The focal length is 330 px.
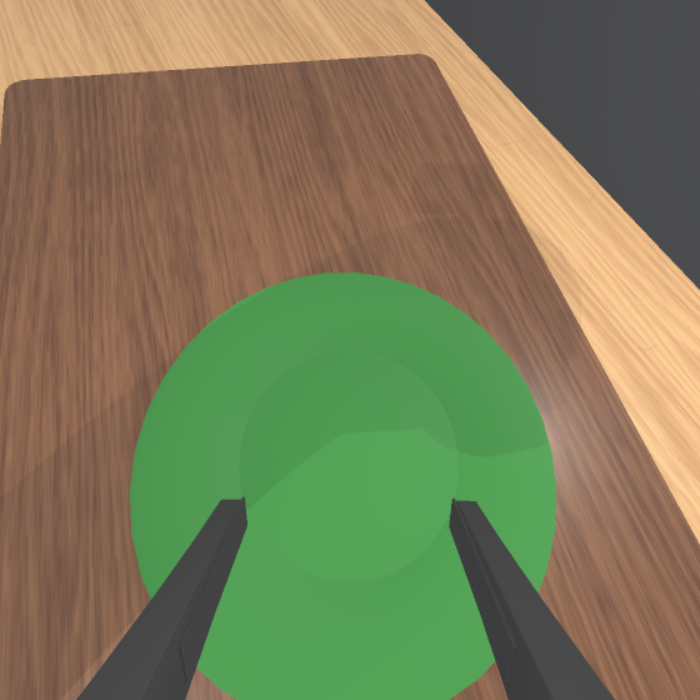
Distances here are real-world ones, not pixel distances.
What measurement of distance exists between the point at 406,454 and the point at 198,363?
4.50 inches

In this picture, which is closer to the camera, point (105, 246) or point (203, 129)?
point (105, 246)

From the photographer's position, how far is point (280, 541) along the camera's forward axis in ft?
0.498

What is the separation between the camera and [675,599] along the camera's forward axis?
0.163m

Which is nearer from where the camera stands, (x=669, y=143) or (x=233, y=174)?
(x=233, y=174)

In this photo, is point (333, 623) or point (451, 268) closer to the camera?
point (333, 623)

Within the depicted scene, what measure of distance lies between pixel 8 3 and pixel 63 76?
104 mm

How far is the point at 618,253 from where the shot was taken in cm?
23.8

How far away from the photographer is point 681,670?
0.500ft

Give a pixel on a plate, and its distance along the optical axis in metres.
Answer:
(343, 486), 0.162 metres

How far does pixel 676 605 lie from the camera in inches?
6.36

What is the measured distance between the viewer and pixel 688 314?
225mm

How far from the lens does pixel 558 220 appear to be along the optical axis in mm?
244

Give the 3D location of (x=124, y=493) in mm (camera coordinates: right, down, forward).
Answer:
(-106, 67, 156)

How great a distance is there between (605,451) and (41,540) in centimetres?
28.1

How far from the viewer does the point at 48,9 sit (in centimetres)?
27.2

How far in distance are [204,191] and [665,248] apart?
0.561 meters

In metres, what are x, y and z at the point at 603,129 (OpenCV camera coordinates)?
(0.340, -0.296, 0.448)
